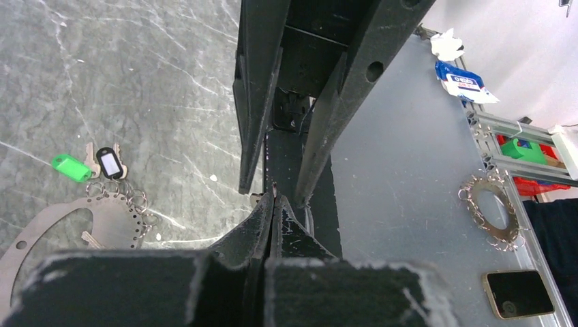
Hey, the gripper's getting a bit close to the key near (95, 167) — which way should it scoot sideways to line up?
left

Must the green tag go left or right to be in the horizontal centre of the picture?
right

If the camera-carrying gripper advances 10 inches, do the fingertips stop short of the point even with the green tag? (yes/no)
no

